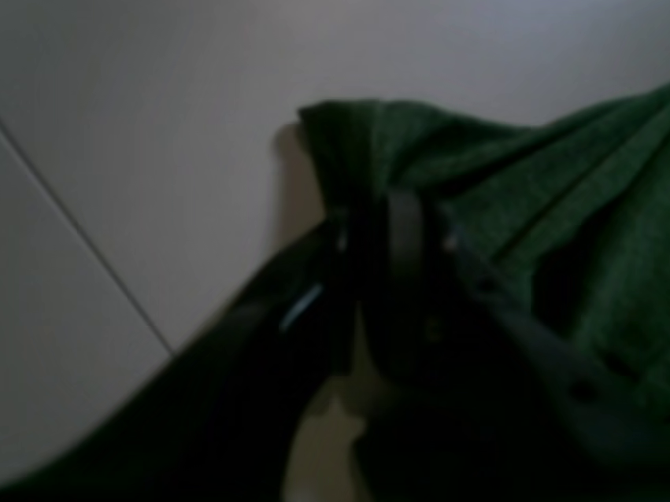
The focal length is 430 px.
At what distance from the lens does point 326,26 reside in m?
0.106

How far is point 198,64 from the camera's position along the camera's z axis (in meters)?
0.105

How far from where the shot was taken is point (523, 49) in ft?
0.366

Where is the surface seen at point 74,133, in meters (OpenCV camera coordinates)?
(-0.058, -0.027, 0.105)

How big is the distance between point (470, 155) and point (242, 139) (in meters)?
0.058

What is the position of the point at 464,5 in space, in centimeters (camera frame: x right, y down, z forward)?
(3.3, -6.3, 10.8)

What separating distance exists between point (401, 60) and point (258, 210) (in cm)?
5.3

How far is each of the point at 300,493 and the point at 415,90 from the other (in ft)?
0.386

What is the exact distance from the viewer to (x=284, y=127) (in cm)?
10.9

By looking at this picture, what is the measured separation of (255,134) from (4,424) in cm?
9.5

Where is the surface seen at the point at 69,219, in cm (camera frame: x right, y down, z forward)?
(-6.1, -0.7, 10.8)

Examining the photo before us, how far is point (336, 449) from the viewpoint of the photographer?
121mm

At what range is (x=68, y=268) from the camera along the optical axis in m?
0.109

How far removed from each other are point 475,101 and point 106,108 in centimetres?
9.0

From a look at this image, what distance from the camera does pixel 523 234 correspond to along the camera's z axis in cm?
11.6

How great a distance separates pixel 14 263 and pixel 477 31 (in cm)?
12.7

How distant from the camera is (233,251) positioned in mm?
112

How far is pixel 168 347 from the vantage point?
0.115 meters
